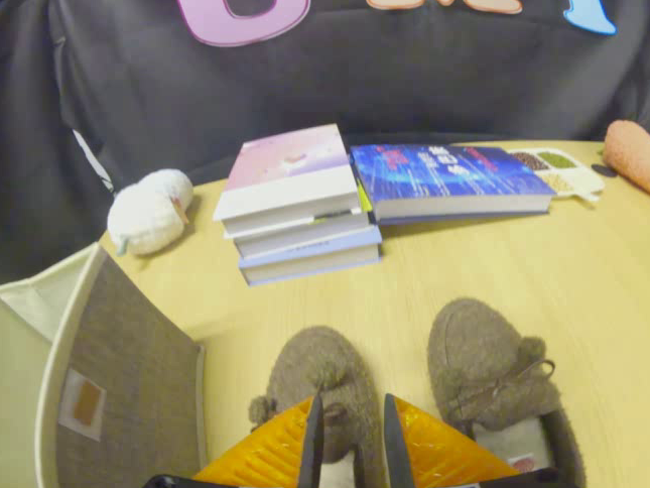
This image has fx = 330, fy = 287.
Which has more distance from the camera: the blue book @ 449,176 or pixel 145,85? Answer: pixel 145,85
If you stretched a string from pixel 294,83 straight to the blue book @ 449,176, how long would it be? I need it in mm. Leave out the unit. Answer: 465
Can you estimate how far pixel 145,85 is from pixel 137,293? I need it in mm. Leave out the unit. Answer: 675
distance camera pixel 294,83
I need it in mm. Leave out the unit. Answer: 666
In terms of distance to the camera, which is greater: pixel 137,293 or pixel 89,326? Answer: pixel 137,293
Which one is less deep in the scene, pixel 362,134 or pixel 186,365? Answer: pixel 186,365
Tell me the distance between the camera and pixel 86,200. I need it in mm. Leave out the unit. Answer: 683
